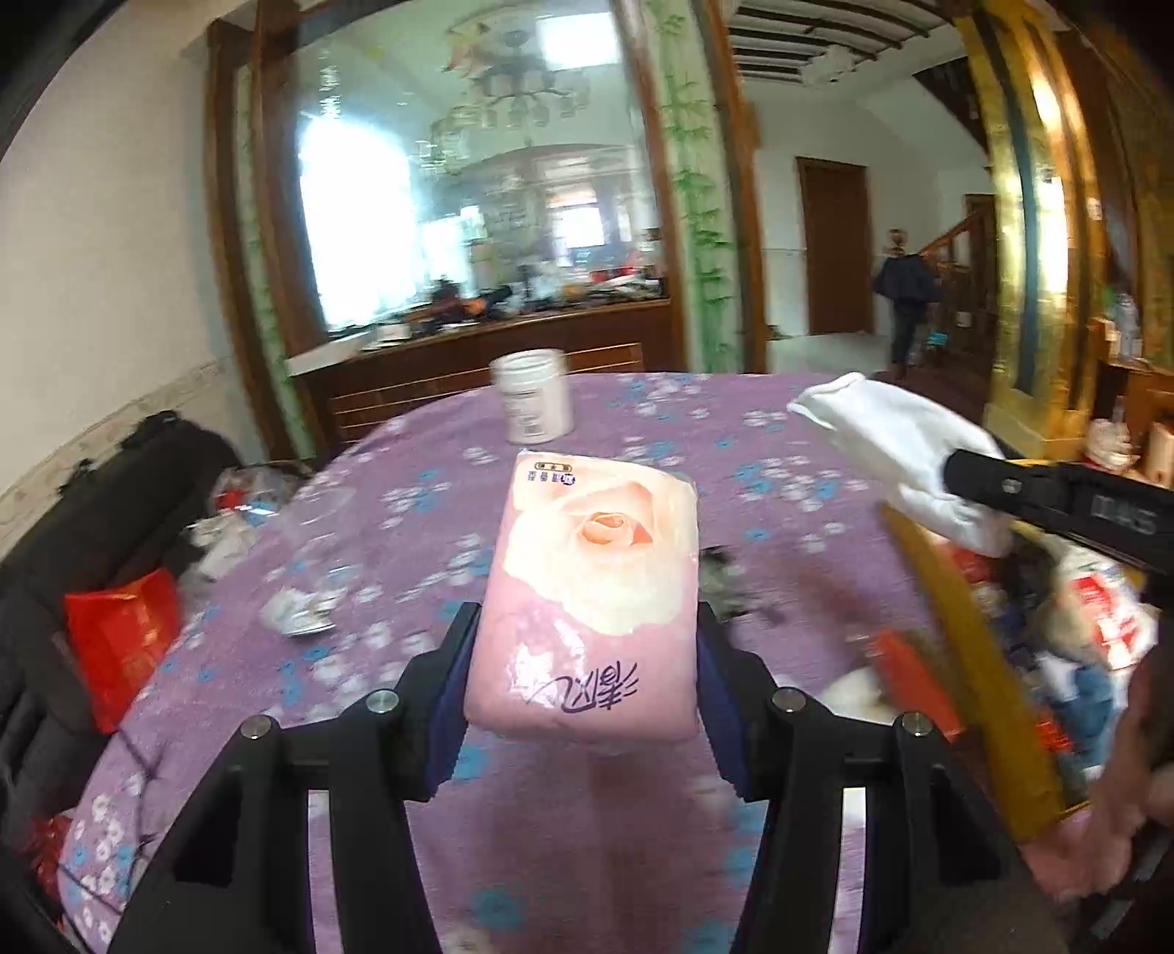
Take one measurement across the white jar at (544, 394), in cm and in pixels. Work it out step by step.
Real size ≈ 8.6 cm
Edges: (502, 402), (569, 391)
Size in the image = √((569 - 502)² + (402 - 391)²) = 68 px
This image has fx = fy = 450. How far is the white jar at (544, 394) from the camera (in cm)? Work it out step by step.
Depth = focal length × real size / size in the image = 450 × 8.6 / 68 = 56.9 cm
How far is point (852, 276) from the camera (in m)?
3.881
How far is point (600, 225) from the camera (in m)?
1.179
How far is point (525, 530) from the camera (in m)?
0.112
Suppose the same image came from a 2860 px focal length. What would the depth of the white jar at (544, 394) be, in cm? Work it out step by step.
Depth = focal length × real size / size in the image = 2860 × 8.6 / 68 = 361.7 cm
